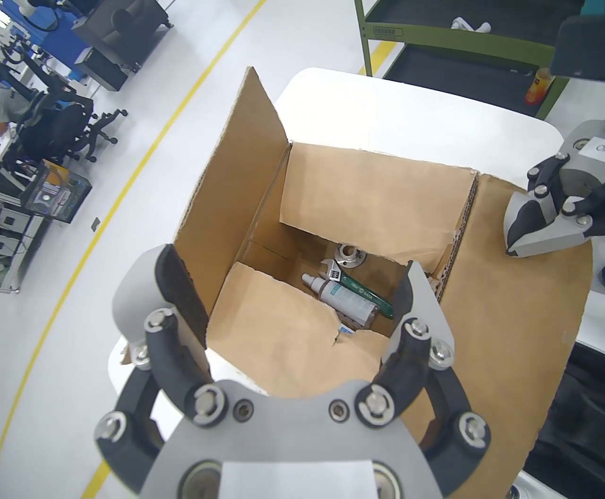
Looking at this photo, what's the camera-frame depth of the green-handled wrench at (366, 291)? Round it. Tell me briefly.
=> I'd estimate 37 centimeters.
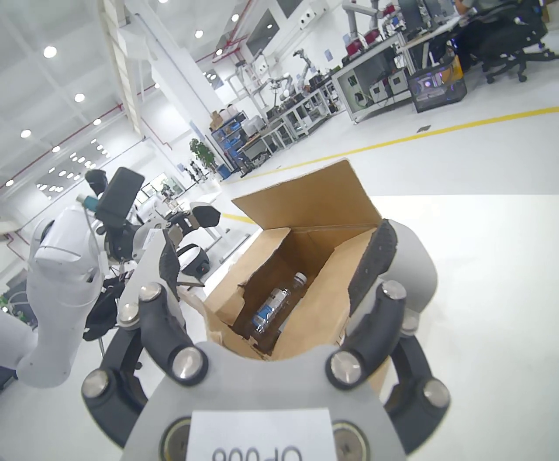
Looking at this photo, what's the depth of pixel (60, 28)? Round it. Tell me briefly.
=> I'd estimate 417 centimeters.
